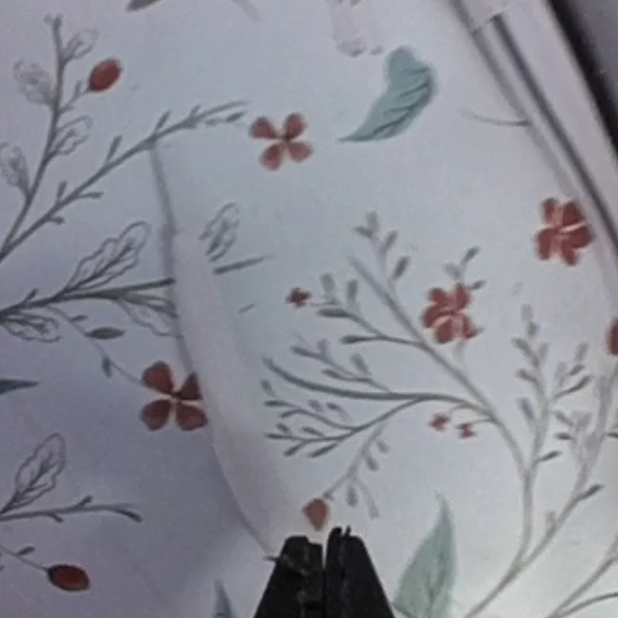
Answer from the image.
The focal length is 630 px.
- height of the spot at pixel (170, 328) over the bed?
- approximately 0.0 cm
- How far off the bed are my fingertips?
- approximately 2.1 cm
